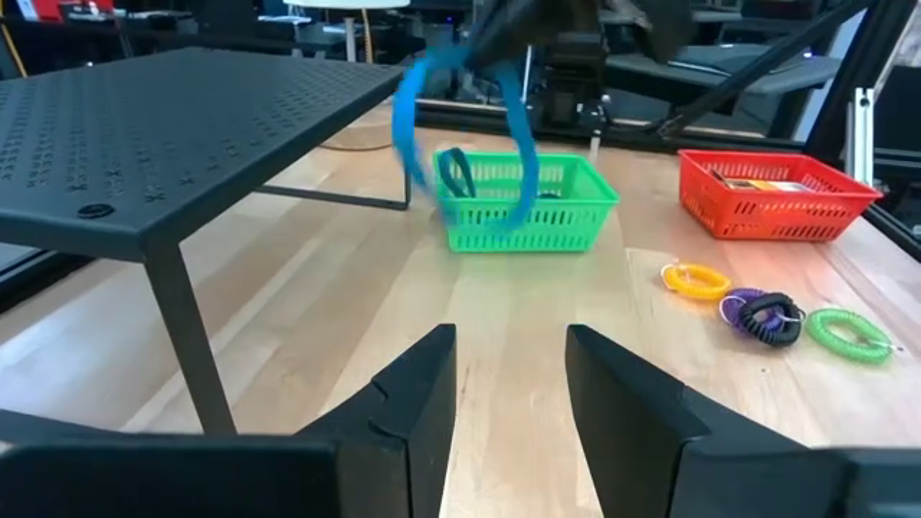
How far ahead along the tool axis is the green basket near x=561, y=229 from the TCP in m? 0.36 m.
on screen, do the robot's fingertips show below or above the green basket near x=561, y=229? Below.
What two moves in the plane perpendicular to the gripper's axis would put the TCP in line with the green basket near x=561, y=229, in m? Right by 0.09 m; down by 0.08 m.
